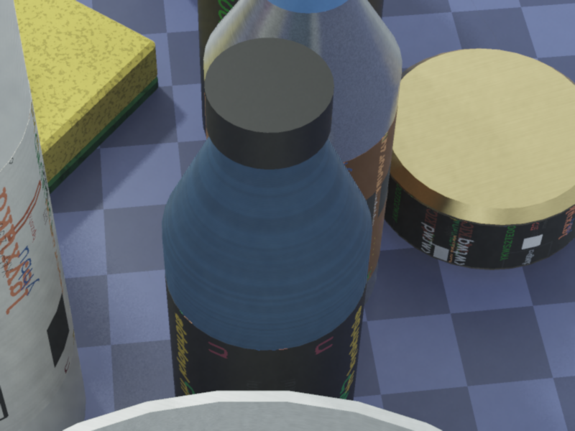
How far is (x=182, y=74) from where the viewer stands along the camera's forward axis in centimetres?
56.6

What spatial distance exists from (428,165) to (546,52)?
0.113 meters

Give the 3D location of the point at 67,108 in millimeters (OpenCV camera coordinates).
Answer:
(-82, -40, 519)

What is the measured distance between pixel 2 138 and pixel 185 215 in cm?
4.9

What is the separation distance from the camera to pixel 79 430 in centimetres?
33.6

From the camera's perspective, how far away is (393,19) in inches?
23.17

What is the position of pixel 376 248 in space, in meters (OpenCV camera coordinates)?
(0.030, 0.011, 0.479)

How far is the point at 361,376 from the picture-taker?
1.578 feet

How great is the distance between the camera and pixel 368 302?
1.640 ft

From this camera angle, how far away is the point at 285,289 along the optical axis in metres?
0.346

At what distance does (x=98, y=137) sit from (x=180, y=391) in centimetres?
15.8

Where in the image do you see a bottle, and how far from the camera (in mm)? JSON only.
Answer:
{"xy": [267, 234], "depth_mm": 337}

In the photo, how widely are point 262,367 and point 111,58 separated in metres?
0.203

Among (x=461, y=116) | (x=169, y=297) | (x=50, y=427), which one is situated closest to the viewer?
(x=169, y=297)

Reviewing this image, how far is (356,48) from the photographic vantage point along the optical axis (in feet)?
1.316

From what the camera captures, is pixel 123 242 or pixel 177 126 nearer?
pixel 123 242

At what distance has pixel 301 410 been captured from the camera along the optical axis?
1.131 feet

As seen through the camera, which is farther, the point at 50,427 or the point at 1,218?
the point at 50,427
